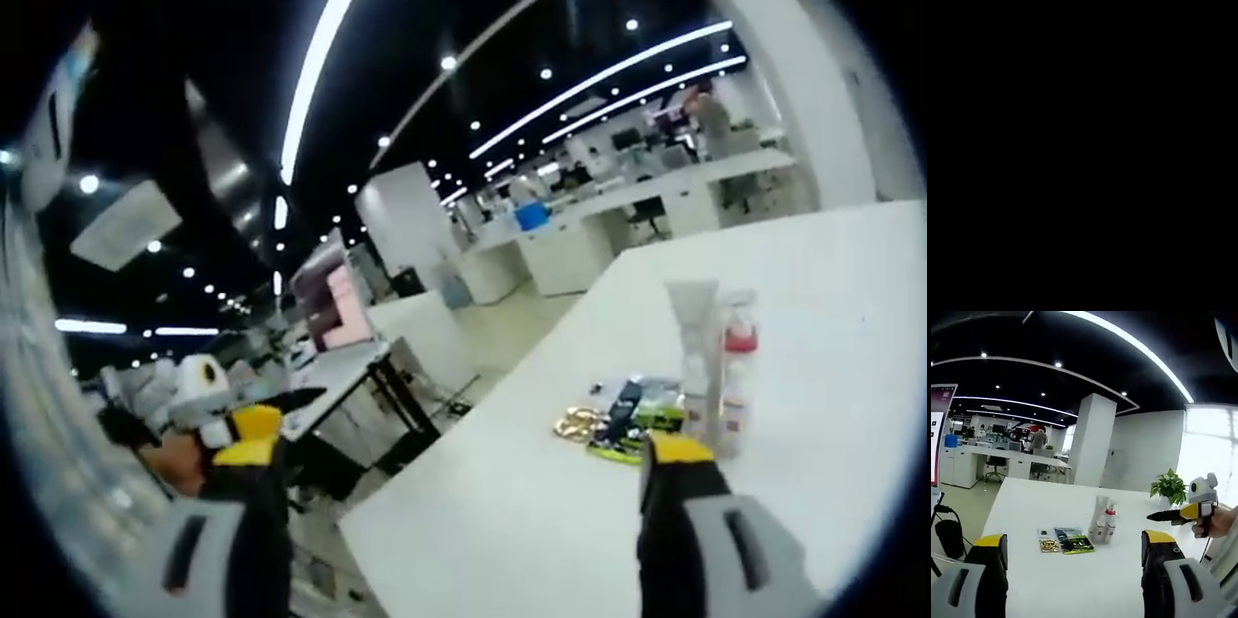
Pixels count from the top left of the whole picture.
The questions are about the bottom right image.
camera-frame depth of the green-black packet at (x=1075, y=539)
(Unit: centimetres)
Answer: 44.5 cm
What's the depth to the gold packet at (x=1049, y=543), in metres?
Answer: 0.395 m
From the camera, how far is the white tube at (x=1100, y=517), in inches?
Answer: 18.1 in
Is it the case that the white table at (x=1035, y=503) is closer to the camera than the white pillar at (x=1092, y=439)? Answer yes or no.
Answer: Yes
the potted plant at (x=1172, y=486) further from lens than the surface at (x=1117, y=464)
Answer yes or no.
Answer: No
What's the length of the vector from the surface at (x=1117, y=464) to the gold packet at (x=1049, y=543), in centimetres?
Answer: 349.1 cm
